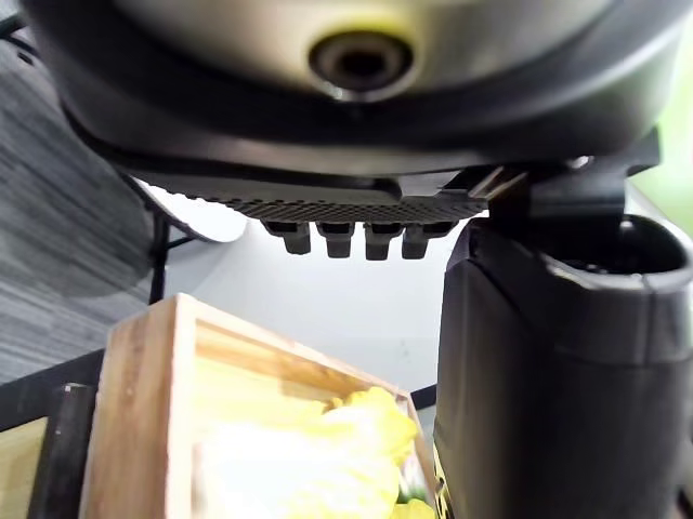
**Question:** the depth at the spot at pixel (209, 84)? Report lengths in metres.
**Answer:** About 0.044 m.

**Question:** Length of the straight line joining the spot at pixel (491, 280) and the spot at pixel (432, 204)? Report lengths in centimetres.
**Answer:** About 2.2 cm, straight-line.

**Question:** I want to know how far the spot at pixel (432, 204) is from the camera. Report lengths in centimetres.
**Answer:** It's roughly 7.4 cm from the lens.

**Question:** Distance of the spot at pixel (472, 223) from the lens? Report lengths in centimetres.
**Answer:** Depth: 7.6 cm.

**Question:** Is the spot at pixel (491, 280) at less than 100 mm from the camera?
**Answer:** Yes

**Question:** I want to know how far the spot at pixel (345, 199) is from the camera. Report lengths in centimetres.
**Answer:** About 6.7 cm from the camera.

